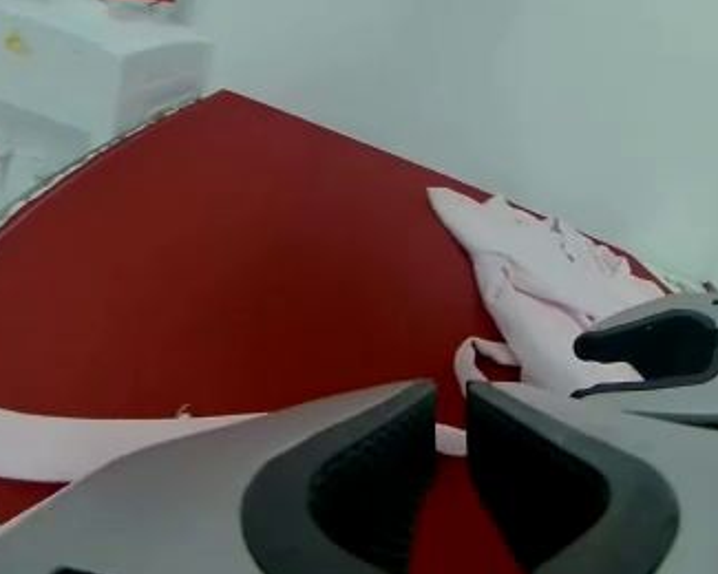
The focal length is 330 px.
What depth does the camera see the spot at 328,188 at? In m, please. 0.403 m
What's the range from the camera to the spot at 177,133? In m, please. 0.362 m
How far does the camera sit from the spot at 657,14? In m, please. 0.395 m
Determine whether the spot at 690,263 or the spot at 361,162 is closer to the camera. The spot at 361,162
